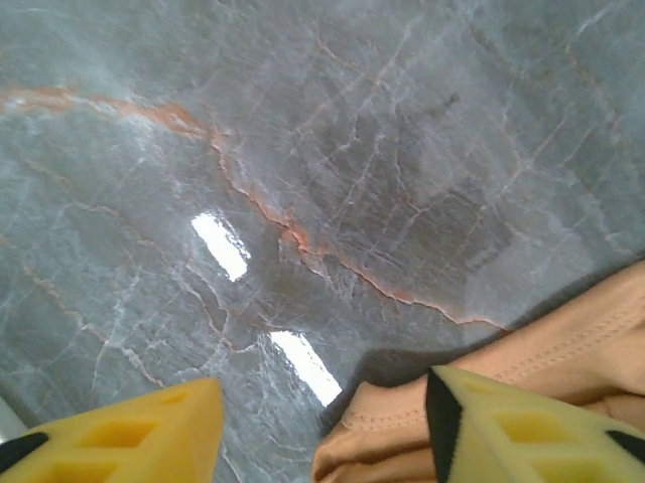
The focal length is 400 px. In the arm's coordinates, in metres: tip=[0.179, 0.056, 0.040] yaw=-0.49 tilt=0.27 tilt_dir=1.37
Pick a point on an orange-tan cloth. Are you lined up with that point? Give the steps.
Orange-tan cloth: at (578, 356)
Where the gripper would land: (331, 333)
Gap right in the picture: about 0.073 m
Gap up in the picture: about -0.004 m
Picture right, in the arm's axes = (cos(yaw), sin(yaw)) = (cos(-0.49), sin(-0.49)) = (0.882, -0.471)
Picture up, in the arm's axes = (-sin(yaw), cos(yaw)) = (0.471, 0.882)
Move = gap right * picture right + gap up * picture up = 0.073 * (0.882, -0.471) + (-0.004) * (0.471, 0.882) = (0.063, -0.038) m
Target = tip + move = (0.179, 0.056) + (0.063, -0.038) = (0.242, 0.018) m
Length of the move = sqrt(0.063^2 + (-0.038)^2) = 0.074 m
Lined up (within 0.02 m)? 0.074 >= 0.02, so no
